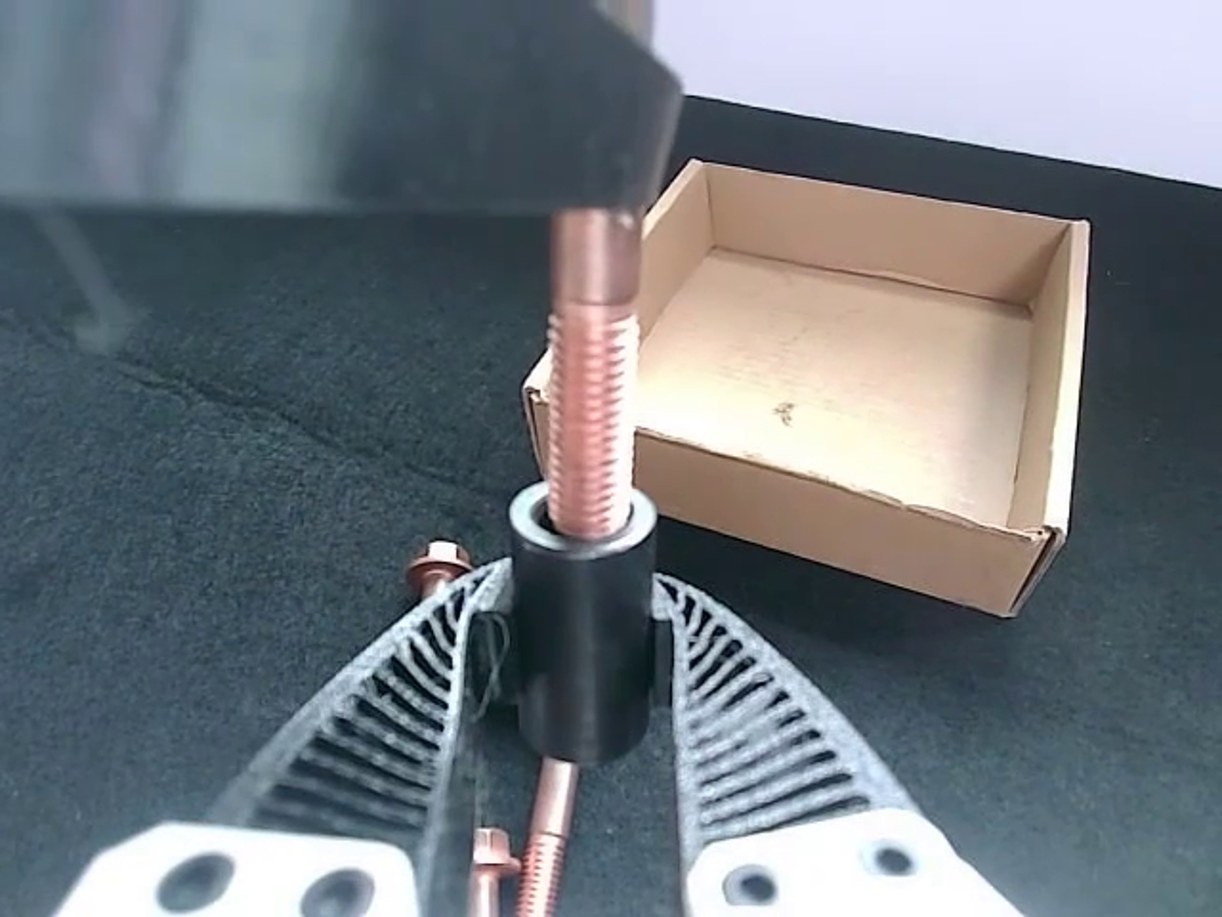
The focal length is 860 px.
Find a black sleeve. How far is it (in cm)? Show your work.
Position in the image: (579, 642)
Opposite edges: (511, 624), (654, 630)
Span in the image = sqrt((654 - 511)^2 + (630 - 624)^2) = 143 px
Actual span: about 2.0 cm
Depth = focal length * actual span / span in the image = 860 * 2.0 / 143 = 12.0 cm
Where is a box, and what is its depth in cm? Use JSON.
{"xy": [1054, 362], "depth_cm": 28.0}
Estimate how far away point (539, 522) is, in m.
0.116
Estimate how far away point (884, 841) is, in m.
0.078
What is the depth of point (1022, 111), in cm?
41.6
